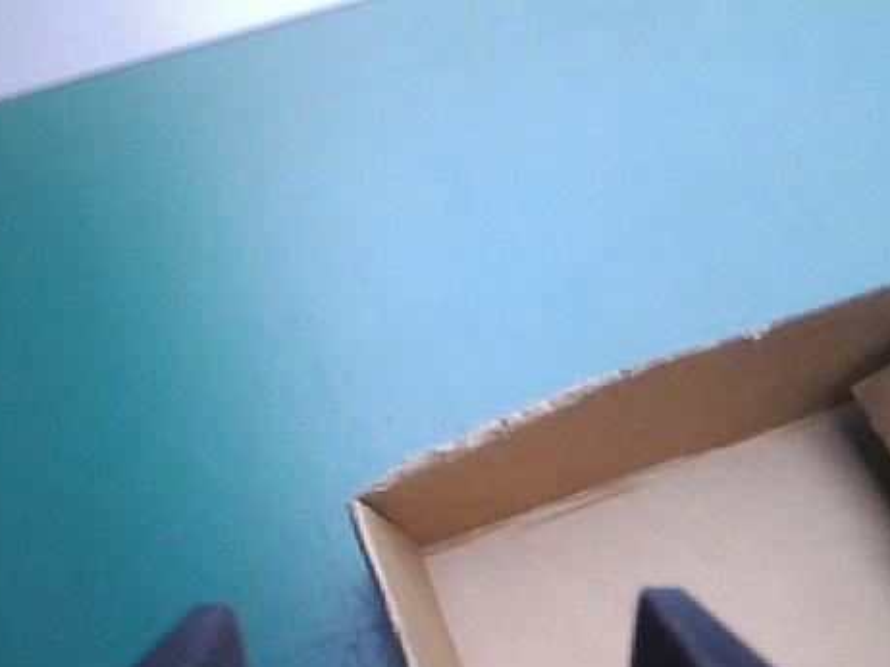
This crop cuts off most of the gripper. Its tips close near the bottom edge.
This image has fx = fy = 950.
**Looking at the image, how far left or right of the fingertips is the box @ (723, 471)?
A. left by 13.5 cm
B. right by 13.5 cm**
B

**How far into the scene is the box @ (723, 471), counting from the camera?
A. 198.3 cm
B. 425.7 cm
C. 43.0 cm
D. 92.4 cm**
C

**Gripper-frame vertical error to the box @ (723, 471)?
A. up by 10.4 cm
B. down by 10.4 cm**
B

